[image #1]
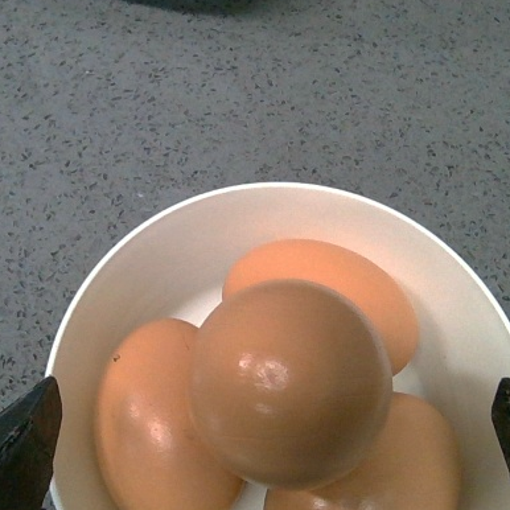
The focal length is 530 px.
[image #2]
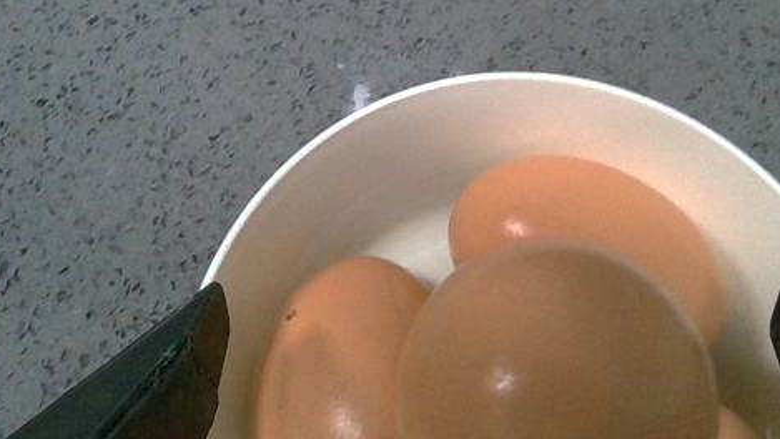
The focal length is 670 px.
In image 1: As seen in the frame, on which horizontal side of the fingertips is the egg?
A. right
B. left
B. left
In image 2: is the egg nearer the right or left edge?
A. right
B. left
A. right
